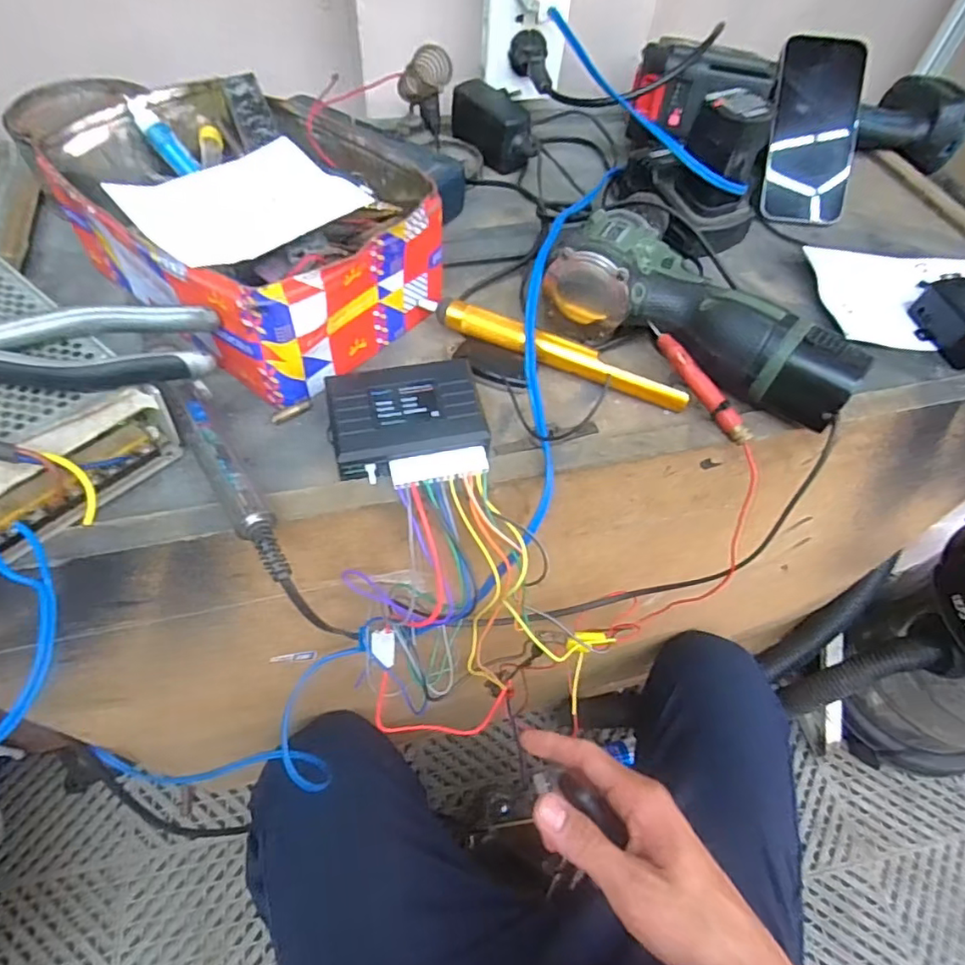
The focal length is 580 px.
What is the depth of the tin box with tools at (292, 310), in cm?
39.0
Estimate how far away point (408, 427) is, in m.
0.32
